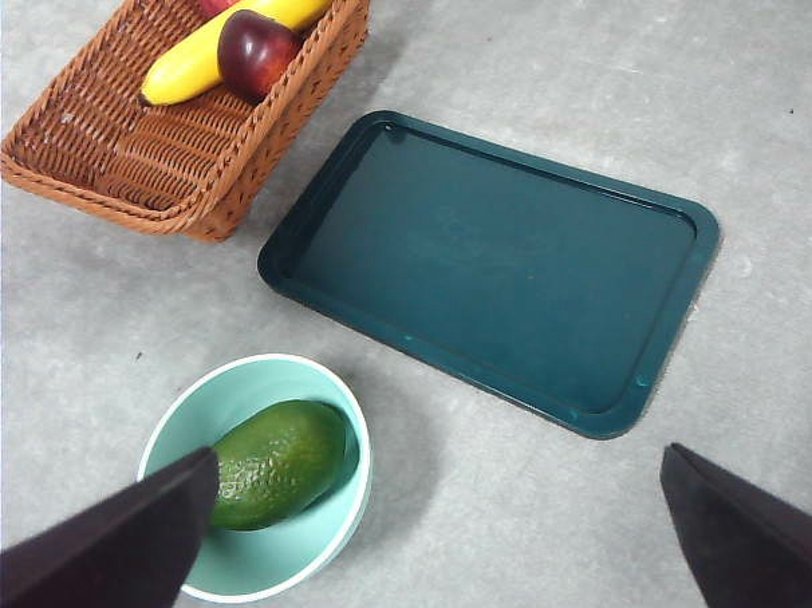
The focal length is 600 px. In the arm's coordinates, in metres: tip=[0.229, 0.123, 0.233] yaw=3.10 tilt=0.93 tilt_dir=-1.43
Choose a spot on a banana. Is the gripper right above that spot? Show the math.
Banana: at (189, 68)
Going straight down, the gripper lands at: (533, 595)
Gap right in the image ≈ -0.222 m
Gap up in the image ≈ 0.352 m
Image right, in the arm's axes = (cos(yaw), sin(yaw)) = (cos(3.10), sin(3.10)) = (-0.999, 0.042)
Image up, in the arm's axes = (-sin(yaw), cos(yaw)) = (-0.042, -0.999)
Move = gap right * image right + gap up * image up = -0.222 * (-0.999, 0.042) + 0.352 * (-0.042, -0.999) = (0.207, -0.361) m
Goal = tip + move = (0.229, 0.123) + (0.207, -0.361) = (0.436, -0.238) m
Distance to move = sqrt(0.207^2 + (-0.361)^2) = 0.416 m
Lined up (within 0.02 m)? 0.416 >= 0.02, so no
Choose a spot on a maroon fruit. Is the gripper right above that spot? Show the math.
Maroon fruit: at (256, 46)
Going straight down, the gripper lands at: (533, 595)
Gap right in the image ≈ -0.158 m
Gap up in the image ≈ 0.340 m
Image right, in the arm's axes = (cos(yaw), sin(yaw)) = (cos(3.10), sin(3.10)) = (-0.999, 0.042)
Image up, in the arm's axes = (-sin(yaw), cos(yaw)) = (-0.042, -0.999)
Move = gap right * image right + gap up * image up = -0.158 * (-0.999, 0.042) + 0.340 * (-0.042, -0.999) = (0.144, -0.346) m
Goal = tip + move = (0.229, 0.123) + (0.144, -0.346) = (0.373, -0.223) m
Distance to move = sqrt(0.144^2 + (-0.346)^2) = 0.375 m
Lined up (within 0.02 m)? 0.375 >= 0.02, so no
